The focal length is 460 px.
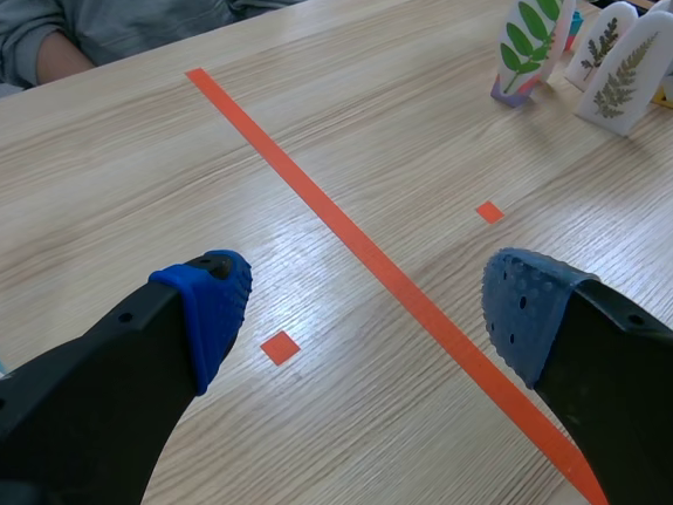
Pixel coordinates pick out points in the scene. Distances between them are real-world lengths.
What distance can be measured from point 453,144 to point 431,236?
122 mm

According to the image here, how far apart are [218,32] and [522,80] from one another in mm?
357

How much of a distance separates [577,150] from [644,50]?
10.1 centimetres

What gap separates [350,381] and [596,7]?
0.66 m

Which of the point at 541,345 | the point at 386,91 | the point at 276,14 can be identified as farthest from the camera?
the point at 276,14

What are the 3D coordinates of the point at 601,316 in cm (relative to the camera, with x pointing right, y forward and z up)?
(5.1, 8.8, -1.2)

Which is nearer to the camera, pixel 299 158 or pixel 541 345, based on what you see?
pixel 541 345

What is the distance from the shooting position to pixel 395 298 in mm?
349

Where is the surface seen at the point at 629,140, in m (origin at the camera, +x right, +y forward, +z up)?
(0.304, 0.477, 0.117)

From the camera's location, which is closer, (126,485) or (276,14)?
(126,485)

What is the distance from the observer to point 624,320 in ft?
0.28

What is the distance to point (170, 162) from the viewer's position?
0.42 meters

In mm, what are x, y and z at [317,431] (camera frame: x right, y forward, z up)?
(-12, 288, -113)

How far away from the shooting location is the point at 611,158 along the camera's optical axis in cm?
45.8

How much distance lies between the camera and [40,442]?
0.213 ft

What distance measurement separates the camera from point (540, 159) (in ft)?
1.48

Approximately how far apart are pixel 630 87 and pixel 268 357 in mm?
427

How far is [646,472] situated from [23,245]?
41.1 centimetres

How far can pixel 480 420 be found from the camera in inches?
11.76

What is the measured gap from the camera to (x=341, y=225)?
0.39 m

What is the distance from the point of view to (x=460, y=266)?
370 mm

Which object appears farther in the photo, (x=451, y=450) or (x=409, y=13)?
(x=409, y=13)

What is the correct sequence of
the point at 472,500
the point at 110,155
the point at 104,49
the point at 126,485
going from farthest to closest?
1. the point at 104,49
2. the point at 110,155
3. the point at 472,500
4. the point at 126,485
